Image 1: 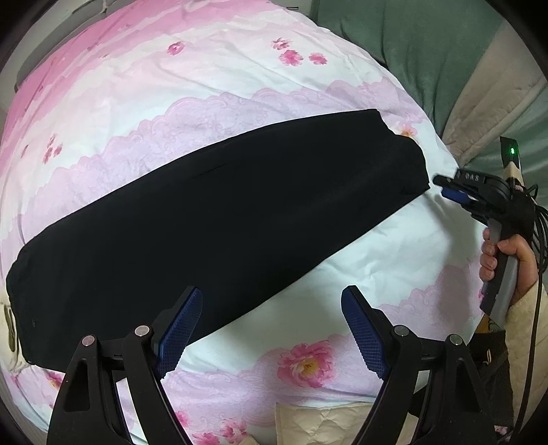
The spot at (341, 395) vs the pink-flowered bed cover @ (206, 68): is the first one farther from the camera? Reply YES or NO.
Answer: NO
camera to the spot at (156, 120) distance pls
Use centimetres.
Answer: It's about 26.4cm away.
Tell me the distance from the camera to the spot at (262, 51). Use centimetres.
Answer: 29.3cm from the camera.
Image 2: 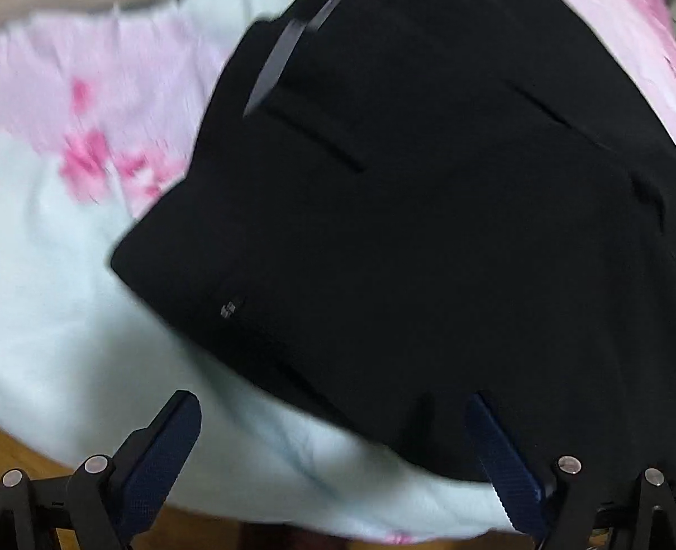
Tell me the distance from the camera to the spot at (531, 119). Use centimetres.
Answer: It's roughly 19.8cm from the lens.
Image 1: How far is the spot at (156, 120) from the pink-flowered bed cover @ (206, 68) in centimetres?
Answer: Roughly 13.4cm.
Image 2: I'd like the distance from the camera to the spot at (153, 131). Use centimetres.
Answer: Around 16.6cm.
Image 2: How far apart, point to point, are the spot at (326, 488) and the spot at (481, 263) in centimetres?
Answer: Approximately 13.7cm.
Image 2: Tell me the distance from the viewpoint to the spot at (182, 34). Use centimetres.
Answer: Approximately 17.9cm.
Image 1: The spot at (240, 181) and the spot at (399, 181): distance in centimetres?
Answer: It comes to 23.3cm.
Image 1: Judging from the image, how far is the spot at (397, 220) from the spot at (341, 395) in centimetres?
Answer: 25.2cm
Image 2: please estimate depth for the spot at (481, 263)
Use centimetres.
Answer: 16.9cm or so.
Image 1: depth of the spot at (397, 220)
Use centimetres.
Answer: Looks like 25.8cm.
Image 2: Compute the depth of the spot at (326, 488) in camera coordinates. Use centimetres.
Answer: I'd say 14.1cm.
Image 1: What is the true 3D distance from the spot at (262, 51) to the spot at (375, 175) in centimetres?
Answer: Best guess: 31.2cm.
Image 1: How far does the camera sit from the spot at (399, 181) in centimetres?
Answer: 27.1cm.
